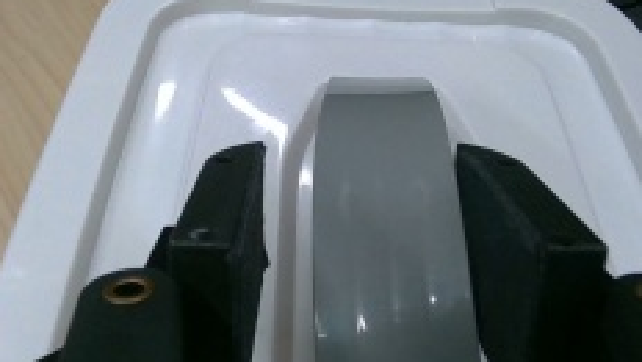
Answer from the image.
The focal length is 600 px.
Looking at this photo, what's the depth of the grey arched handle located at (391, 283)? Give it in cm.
8.4 centimetres.
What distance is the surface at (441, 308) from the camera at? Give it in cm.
8.2 centimetres.
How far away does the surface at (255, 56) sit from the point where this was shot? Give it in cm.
17.9 centimetres.
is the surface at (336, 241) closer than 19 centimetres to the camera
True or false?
True.
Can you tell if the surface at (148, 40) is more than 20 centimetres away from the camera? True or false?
False.
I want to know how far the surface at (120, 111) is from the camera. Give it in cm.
15.5 centimetres.
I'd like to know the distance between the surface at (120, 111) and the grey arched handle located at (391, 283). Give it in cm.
10.0 centimetres.
